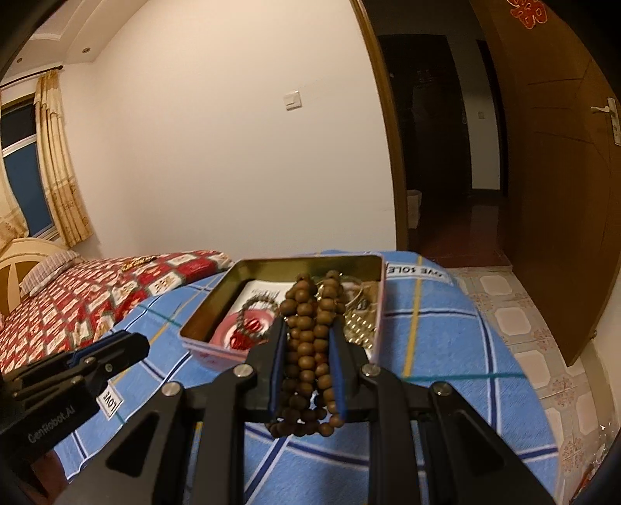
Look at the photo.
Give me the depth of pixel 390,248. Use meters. 1.29 m
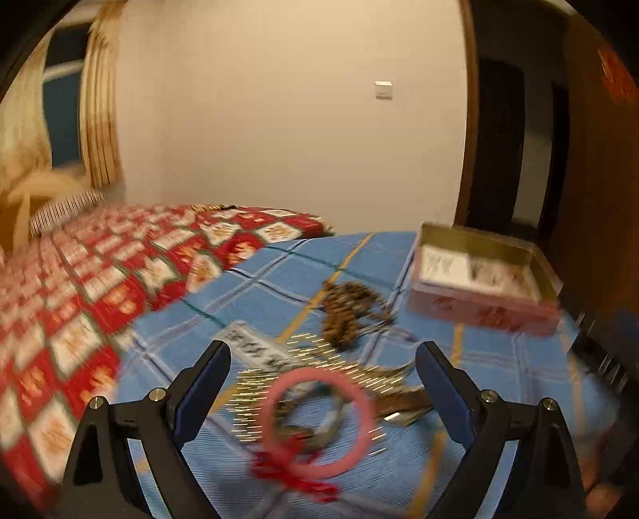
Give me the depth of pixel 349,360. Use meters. 0.20 m
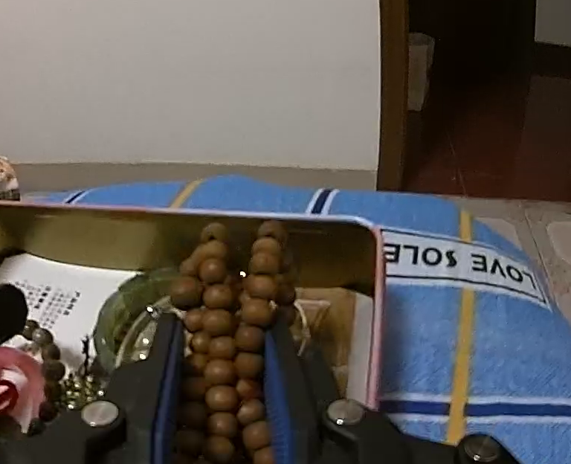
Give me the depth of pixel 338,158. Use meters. 1.27 m
